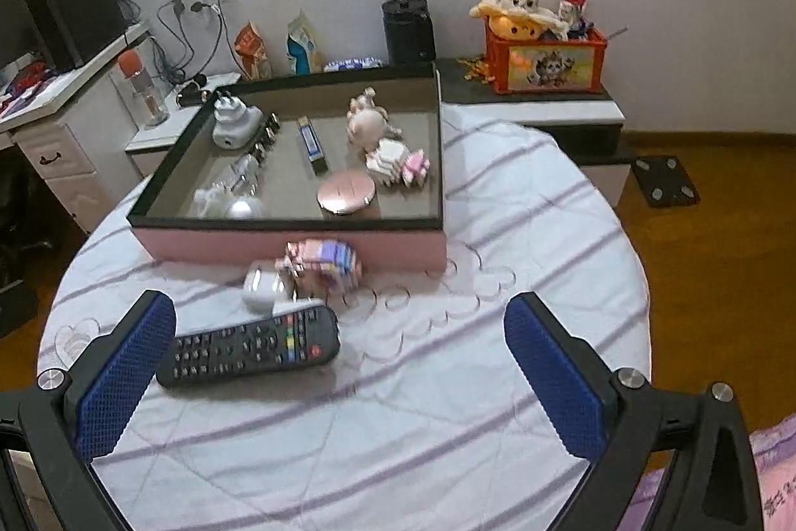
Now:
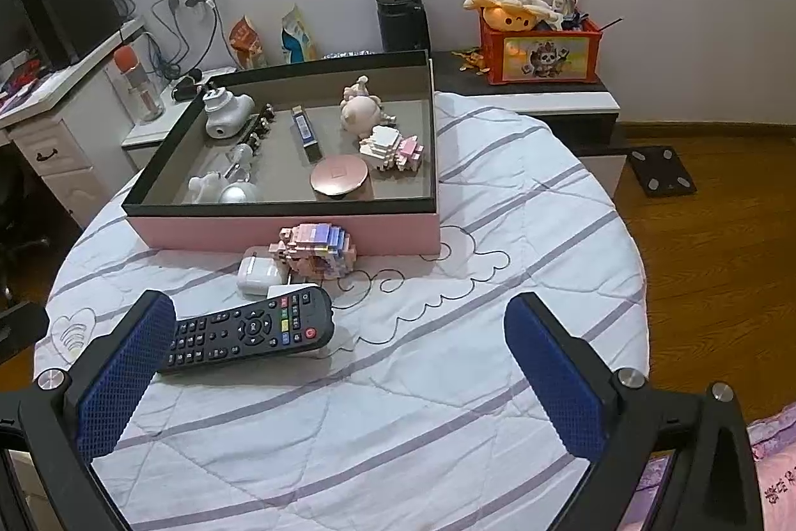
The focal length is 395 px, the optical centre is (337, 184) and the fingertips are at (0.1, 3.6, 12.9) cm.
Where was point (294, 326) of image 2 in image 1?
[300, 344]
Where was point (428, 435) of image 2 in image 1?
[432, 451]
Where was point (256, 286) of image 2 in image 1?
[261, 301]
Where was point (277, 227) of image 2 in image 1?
[283, 242]
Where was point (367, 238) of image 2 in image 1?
[374, 254]
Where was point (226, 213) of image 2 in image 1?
[231, 227]
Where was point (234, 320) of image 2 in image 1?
[240, 336]
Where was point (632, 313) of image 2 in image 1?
[635, 331]
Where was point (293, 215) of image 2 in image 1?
[299, 231]
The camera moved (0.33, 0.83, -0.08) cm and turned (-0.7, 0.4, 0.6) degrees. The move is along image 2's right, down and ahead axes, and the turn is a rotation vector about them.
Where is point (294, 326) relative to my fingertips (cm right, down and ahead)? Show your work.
In image 1: (300, 344)
Lens distortion: too large to triangulate
Depth ≈ 24.0 cm
Right of the camera ≈ -2.7 cm
Down from the camera ≈ 9.1 cm
From the fingertips = (right, down, depth) − fingertips = (-2.7, 9.1, 24.0) − (0.1, 3.6, 12.9) = (-2.8, 5.5, 11.1) cm
Between the fingers? no
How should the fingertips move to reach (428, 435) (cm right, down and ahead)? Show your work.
In image 1: (432, 451)
Lens distortion: too large to triangulate
Depth ≈ 19.7 cm
Right of the camera ≈ 5.4 cm
Down from the camera ≈ 15.1 cm
From the fingertips = (right, down, depth) − fingertips = (5.4, 15.1, 19.7) − (0.1, 3.6, 12.9) = (5.3, 11.5, 6.8) cm
Between the fingers? no
